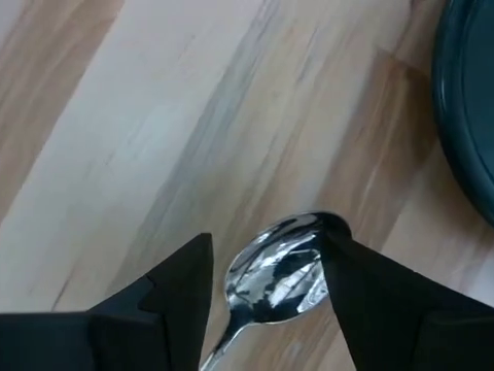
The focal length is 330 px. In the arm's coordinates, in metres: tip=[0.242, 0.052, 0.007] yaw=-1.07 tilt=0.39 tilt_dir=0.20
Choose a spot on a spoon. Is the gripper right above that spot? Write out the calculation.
Spoon: at (277, 280)
Where the gripper would land: (260, 241)
Gap right in the picture ≈ 0.006 m
Gap up in the picture ≈ -0.015 m
Picture right, in the arm's axes = (cos(yaw), sin(yaw)) = (cos(-1.07), sin(-1.07)) = (0.480, -0.877)
Picture up, in the arm's axes = (-sin(yaw), cos(yaw)) = (0.877, 0.480)
Move = gap right × picture right + gap up × picture up = 0.006 × (0.480, -0.877) + (-0.015) × (0.877, 0.480) = (-0.010, -0.012) m
Goal = tip + move = (0.242, 0.052) + (-0.010, -0.012) = (0.232, 0.040) m
Distance to move = √((-0.010)² + (-0.012)²) = 0.016 m
Lined up (within 0.02 m)? 0.016 < 0.02, so yes
